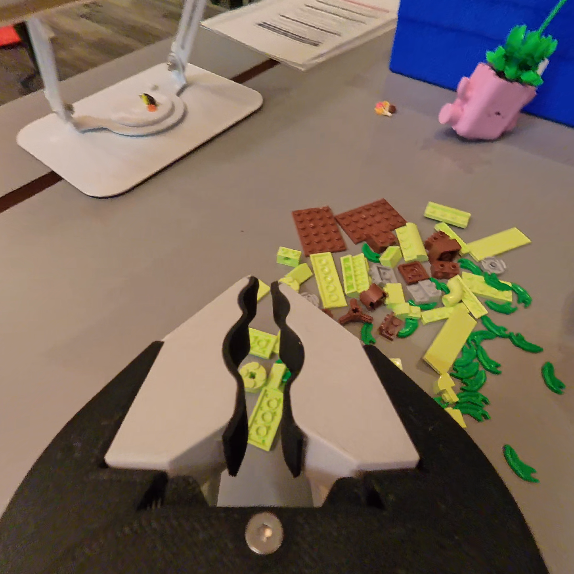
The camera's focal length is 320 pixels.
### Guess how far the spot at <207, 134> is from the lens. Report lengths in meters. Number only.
0.334

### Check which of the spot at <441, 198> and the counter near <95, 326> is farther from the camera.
spot at <441, 198>

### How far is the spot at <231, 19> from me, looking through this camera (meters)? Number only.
0.519

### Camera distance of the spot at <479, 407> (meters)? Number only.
0.180

